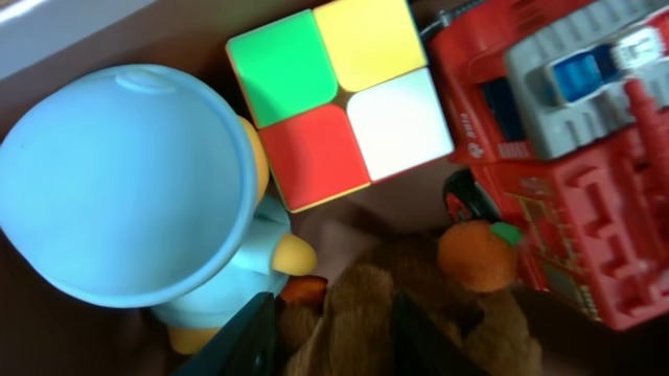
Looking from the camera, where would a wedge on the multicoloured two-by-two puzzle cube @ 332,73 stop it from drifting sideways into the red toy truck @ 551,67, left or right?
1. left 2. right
2
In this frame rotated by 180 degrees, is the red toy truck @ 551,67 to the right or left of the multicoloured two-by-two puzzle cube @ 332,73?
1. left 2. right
1
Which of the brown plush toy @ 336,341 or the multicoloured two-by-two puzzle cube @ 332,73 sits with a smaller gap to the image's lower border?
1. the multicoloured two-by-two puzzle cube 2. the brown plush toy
2
